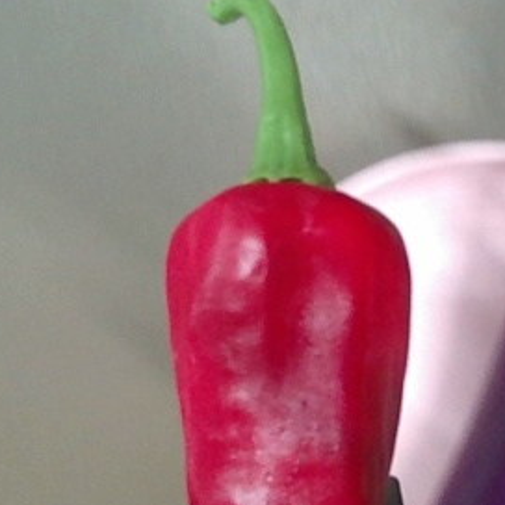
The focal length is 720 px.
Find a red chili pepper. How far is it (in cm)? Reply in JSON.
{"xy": [288, 273], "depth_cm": 10.4}
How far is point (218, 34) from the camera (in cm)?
28.0
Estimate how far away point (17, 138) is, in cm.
30.1
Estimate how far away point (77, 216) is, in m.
0.301
